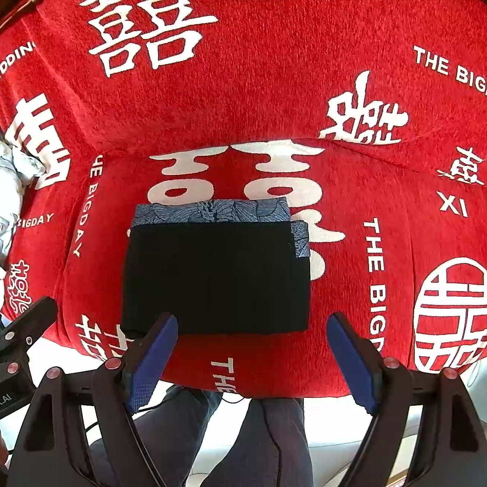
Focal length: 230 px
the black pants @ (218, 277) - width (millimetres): 197
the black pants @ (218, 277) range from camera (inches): 12.7
